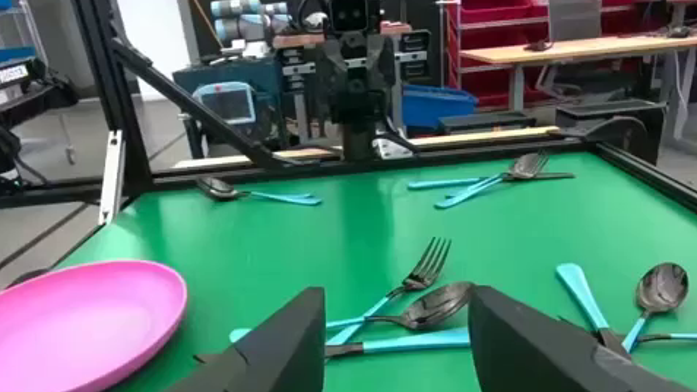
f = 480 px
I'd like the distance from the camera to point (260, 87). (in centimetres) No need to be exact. 271 cm.
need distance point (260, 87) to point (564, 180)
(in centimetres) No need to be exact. 230 cm.
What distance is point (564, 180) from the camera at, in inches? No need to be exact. 25 in.
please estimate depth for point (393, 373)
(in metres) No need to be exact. 0.33 m.
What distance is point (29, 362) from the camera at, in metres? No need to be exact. 0.37 m.
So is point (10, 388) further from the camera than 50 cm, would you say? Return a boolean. False
